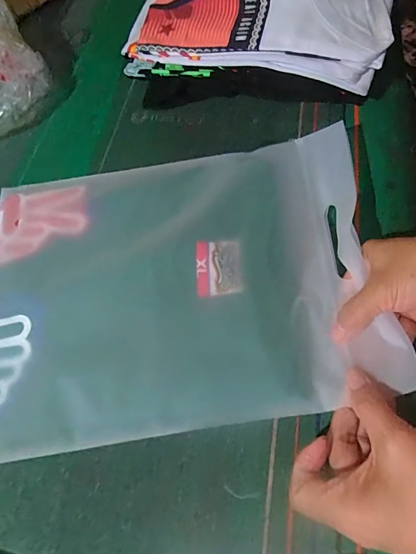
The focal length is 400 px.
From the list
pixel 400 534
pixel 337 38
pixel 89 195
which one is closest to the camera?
pixel 400 534

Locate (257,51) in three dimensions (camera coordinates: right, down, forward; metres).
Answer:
(0.049, -0.229, 0.356)

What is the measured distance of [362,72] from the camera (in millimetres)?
345

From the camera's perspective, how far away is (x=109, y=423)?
0.35 metres

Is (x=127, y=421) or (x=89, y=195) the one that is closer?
(x=127, y=421)

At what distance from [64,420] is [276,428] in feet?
0.53

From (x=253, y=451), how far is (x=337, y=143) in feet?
0.88

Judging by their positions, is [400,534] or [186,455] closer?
[400,534]

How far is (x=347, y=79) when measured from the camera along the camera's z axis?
0.35 m

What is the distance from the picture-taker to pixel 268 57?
0.36m

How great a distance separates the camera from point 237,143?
17.19 inches

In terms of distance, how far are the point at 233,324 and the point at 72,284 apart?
0.15 m

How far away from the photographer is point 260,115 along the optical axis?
42.4 cm

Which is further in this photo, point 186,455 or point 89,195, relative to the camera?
point 89,195

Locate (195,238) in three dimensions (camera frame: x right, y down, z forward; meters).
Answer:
(-0.010, -0.039, 0.370)

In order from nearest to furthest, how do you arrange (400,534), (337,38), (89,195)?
(400,534) < (337,38) < (89,195)

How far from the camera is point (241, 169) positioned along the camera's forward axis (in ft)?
1.26

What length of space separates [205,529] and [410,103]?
432 mm

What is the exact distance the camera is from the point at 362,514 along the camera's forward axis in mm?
260

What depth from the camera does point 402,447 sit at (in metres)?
0.26

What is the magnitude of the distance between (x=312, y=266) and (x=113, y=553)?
0.24m

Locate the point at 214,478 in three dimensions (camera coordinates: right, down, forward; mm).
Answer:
(9, 138, 339)

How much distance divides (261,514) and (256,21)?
424 mm
